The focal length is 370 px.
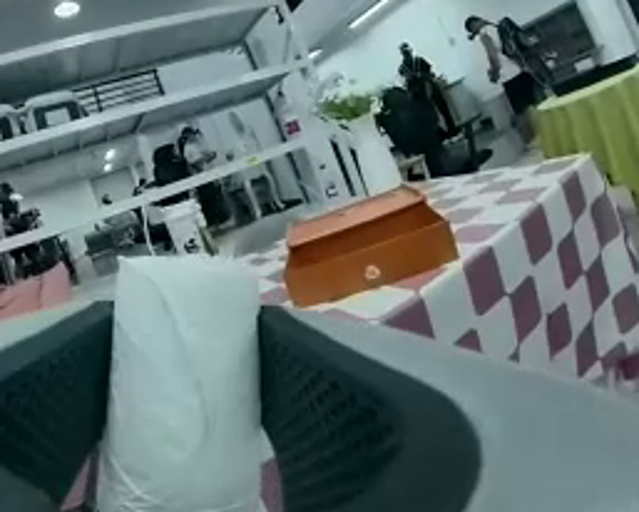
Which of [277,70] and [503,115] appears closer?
[277,70]

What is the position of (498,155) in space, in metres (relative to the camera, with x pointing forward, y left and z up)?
(4.387, -2.124, 1.037)

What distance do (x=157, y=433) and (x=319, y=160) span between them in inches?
87.88

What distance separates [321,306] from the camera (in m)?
0.56

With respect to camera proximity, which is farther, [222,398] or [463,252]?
[463,252]

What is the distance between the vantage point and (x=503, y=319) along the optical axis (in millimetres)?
574

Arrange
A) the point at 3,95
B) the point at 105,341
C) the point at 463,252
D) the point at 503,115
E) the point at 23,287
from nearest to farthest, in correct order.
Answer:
the point at 105,341 → the point at 463,252 → the point at 23,287 → the point at 3,95 → the point at 503,115

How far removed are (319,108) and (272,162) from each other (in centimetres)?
389.2

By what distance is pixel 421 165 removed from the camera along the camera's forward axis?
2.33 meters

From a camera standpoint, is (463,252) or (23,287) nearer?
(463,252)

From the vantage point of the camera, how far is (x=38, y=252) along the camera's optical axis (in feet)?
14.70

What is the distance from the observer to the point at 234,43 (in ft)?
7.62

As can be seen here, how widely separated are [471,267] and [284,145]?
1.60m

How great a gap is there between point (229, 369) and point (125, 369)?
2.5 cm

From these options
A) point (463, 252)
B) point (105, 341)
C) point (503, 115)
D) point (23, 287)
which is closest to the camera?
point (105, 341)

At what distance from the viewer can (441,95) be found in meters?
5.05

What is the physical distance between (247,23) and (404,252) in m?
2.12

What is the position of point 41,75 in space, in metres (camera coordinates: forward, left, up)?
(1.473, 1.473, 0.901)

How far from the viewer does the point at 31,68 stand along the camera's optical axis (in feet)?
4.35

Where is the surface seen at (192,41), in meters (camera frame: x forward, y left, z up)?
(1.929, 0.723, 1.286)

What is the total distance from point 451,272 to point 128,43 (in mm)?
1929

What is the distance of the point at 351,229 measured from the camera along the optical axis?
0.66m

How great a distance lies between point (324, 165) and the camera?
223.7 cm
